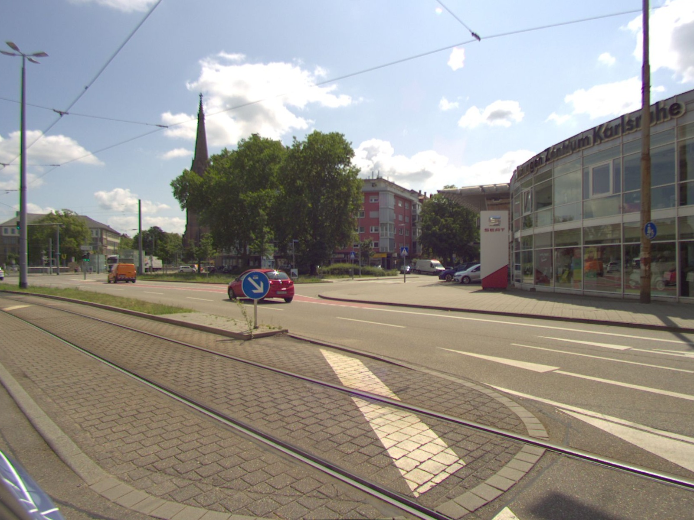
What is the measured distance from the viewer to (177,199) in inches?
2628

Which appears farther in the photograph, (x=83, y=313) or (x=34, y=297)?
(x=34, y=297)

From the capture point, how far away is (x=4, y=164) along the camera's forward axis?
17.9m

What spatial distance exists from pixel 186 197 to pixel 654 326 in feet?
216

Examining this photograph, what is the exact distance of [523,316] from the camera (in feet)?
41.8

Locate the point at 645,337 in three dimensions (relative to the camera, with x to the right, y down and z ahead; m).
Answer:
(6.03, 1.53, 8.59)

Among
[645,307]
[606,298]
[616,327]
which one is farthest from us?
[606,298]

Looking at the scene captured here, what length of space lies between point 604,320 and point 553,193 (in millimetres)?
17050

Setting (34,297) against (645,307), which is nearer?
(645,307)

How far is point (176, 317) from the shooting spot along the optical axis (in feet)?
37.0

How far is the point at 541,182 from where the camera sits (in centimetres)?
2358

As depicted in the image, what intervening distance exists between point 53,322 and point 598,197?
65.9 feet

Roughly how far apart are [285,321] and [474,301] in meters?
8.34

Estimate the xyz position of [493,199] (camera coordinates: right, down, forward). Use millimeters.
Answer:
(13292, -5337, 38986)

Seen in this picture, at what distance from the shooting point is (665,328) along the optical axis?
10007 millimetres

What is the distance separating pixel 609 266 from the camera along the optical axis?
25.6 meters

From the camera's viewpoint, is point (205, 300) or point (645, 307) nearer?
point (645, 307)

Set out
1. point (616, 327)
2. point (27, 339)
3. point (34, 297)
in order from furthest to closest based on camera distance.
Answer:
point (34, 297)
point (616, 327)
point (27, 339)

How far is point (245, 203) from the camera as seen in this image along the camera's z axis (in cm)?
5543

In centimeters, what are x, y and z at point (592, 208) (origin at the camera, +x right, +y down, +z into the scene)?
(1211, -247, 2106)

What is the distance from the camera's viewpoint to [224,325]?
9.71m

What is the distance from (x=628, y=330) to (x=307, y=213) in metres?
47.3

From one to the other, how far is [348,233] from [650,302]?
45.1 m
